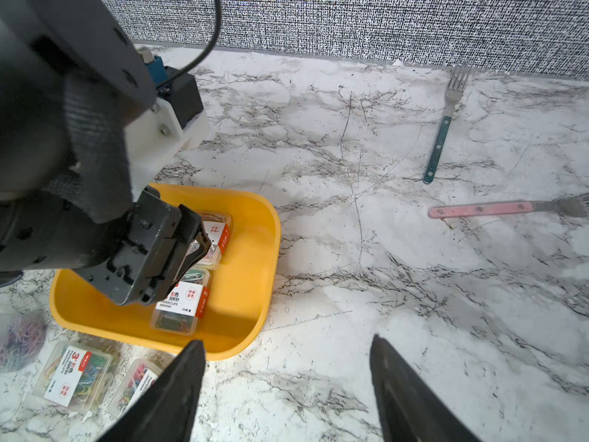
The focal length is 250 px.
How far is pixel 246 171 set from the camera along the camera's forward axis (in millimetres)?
389

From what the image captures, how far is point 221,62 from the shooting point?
0.516 metres

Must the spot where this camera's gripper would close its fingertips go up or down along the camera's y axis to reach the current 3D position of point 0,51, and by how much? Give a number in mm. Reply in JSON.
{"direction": "up", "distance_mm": 86}

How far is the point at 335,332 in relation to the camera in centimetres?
28.4

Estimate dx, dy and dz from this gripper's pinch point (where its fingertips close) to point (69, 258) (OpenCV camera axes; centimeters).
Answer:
(-11.7, -3.0, 3.1)

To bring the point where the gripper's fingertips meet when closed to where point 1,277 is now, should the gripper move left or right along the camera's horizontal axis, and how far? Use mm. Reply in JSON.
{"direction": "left", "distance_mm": 124}

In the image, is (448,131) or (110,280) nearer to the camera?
(110,280)

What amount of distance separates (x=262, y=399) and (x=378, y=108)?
0.423 m

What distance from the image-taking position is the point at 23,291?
336mm

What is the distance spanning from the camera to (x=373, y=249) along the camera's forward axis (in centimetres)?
32.0

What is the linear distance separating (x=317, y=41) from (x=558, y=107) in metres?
0.414

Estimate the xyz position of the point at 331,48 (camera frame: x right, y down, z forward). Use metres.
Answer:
(0.075, -0.329, 0.497)

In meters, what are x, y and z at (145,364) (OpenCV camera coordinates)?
(-0.163, 0.146, 0.269)

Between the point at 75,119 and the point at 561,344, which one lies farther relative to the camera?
the point at 561,344

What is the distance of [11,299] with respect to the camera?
1.092 feet

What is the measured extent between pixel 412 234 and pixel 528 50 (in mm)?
387

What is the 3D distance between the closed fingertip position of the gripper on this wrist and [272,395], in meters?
0.210

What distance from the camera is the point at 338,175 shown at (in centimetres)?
37.0

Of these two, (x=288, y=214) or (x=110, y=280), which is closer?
(x=110, y=280)

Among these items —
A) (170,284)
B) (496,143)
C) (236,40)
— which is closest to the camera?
(170,284)

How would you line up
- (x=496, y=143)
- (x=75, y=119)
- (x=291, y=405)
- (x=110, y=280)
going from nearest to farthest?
(x=75, y=119) < (x=110, y=280) < (x=291, y=405) < (x=496, y=143)

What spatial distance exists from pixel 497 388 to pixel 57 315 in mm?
451

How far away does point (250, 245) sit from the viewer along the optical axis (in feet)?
1.085

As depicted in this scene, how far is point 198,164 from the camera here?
403 mm

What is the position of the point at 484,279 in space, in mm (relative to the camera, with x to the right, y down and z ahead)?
(220, 63, 295)

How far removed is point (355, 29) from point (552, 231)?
1.417 ft

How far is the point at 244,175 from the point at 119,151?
1.030ft
